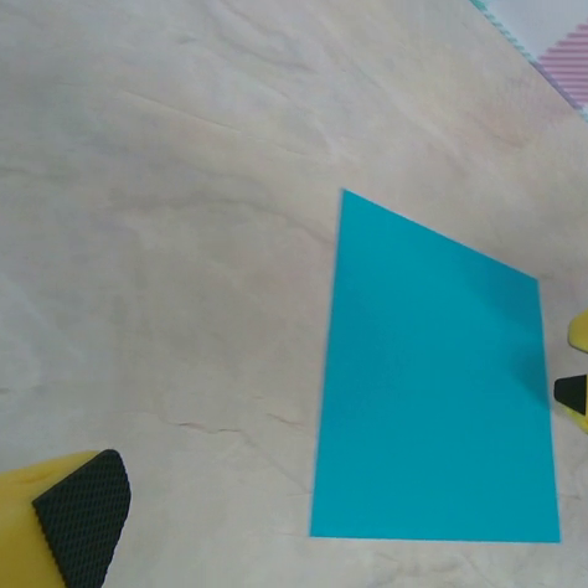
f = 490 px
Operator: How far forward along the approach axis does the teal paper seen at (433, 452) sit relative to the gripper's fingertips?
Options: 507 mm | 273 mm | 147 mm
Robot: 147 mm
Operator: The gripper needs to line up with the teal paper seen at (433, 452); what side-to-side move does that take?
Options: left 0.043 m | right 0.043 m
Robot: right 0.043 m
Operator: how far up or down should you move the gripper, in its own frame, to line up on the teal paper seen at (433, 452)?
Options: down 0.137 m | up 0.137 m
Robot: down 0.137 m
